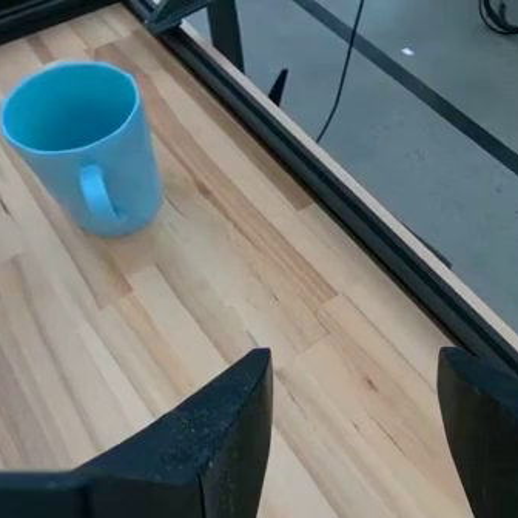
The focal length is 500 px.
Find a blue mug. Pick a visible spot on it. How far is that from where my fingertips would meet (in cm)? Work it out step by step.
Where the fingertips would meet: pixel (367, 365), depth ≈ 10.9 cm
Blue mug: pixel (73, 122), depth ≈ 36.9 cm
Forward = object depth - fingertip depth = 36.9 - 10.9 = 26.0 cm
Right of the fingertips ≈ -19.2 cm
Down from the fingertips ≈ -13.5 cm
Distance = sqrt(forward^2 + right^2 + down^2) = sqrt(26.0^2 + (-19.2)^2 + (-13.5)^2) = 35.0 cm
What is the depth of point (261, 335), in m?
0.348
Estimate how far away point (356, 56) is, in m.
1.925
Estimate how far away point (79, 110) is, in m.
0.365
